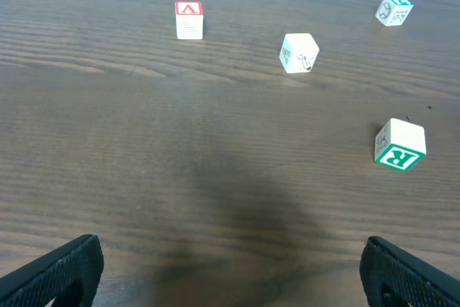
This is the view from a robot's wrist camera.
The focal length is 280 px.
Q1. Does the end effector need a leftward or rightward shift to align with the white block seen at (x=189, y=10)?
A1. left

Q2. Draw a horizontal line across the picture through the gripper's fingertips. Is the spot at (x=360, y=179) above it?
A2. yes

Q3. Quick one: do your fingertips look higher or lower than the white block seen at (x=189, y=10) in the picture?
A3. lower

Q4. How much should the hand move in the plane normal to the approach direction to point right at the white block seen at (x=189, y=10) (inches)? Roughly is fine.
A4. 2 in left, 3 in up

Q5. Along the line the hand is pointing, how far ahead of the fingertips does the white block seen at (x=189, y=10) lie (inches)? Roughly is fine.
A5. 11 in

